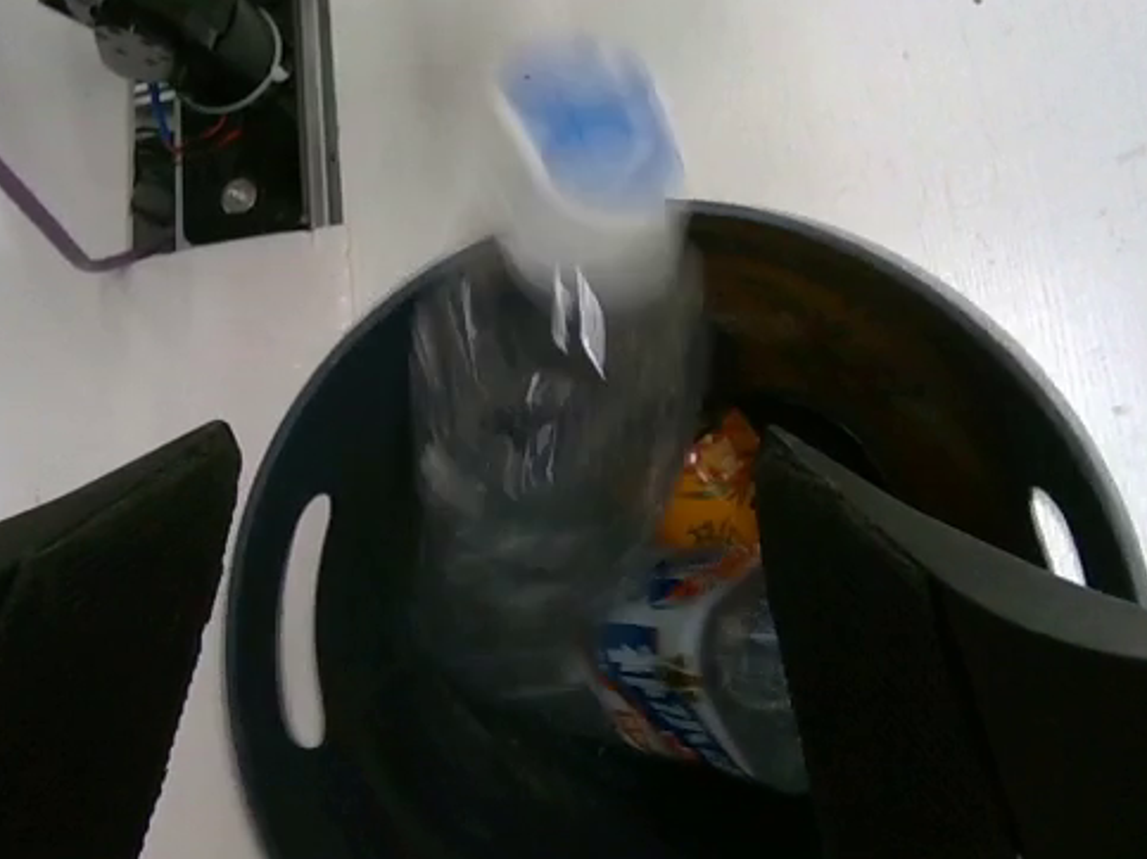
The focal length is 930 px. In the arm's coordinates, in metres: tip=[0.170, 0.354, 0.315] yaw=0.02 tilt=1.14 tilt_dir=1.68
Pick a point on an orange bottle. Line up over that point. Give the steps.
Orange bottle: at (720, 475)
Spot straight below the gripper: (631, 534)
Offset right in the picture ≈ 0.040 m
Offset up in the picture ≈ 0.019 m
Picture right, in the arm's axes = (cos(yaw), sin(yaw)) = (cos(0.02), sin(0.02)) = (1.000, 0.020)
Picture up, in the arm's axes = (-sin(yaw), cos(yaw)) = (-0.020, 1.000)
Move = offset right × picture right + offset up × picture up = 0.040 × (1.000, 0.020) + 0.019 × (-0.020, 1.000) = (0.040, 0.020) m
Goal = tip + move = (0.170, 0.354) + (0.040, 0.020) = (0.210, 0.374) m
Distance to move = √(0.040² + 0.020²) = 0.045 m
Already lined up (within 0.02 m)? 0.045 ≥ 0.02, so no
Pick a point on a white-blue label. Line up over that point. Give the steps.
White-blue label: at (687, 672)
Spot straight below the gripper: (631, 534)
Offset right in the picture ≈ 0.027 m
Offset up in the picture ≈ -0.047 m
Picture right, in the arm's axes = (cos(yaw), sin(yaw)) = (cos(0.02), sin(0.02)) = (1.000, 0.020)
Picture up, in the arm's axes = (-sin(yaw), cos(yaw)) = (-0.020, 1.000)
Move = offset right × picture right + offset up × picture up = 0.027 × (1.000, 0.020) + (-0.047) × (-0.020, 1.000) = (0.028, -0.046) m
Goal = tip + move = (0.170, 0.354) + (0.028, -0.046) = (0.198, 0.308) m
Distance to move = √(0.028² + (-0.046)²) = 0.054 m
Already lined up (within 0.02 m)? 0.054 ≥ 0.02, so no
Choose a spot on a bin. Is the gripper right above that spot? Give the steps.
Bin: at (283, 570)
Spot straight below the gripper: (631, 534)
Offset right in the picture ≈ -0.067 m
Offset up in the picture ≈ -0.019 m
Picture right, in the arm's axes = (cos(yaw), sin(yaw)) = (cos(0.02), sin(0.02)) = (1.000, 0.020)
Picture up, in the arm's axes = (-sin(yaw), cos(yaw)) = (-0.020, 1.000)
Move = offset right × picture right + offset up × picture up = -0.067 × (1.000, 0.020) + (-0.019) × (-0.020, 1.000) = (-0.067, -0.020) m
Goal = tip + move = (0.170, 0.354) + (-0.067, -0.020) = (0.103, 0.334) m
Distance to move = √((-0.067)² + (-0.020)²) = 0.070 m
Lined up (within 0.02 m)? 0.070 ≥ 0.02, so no
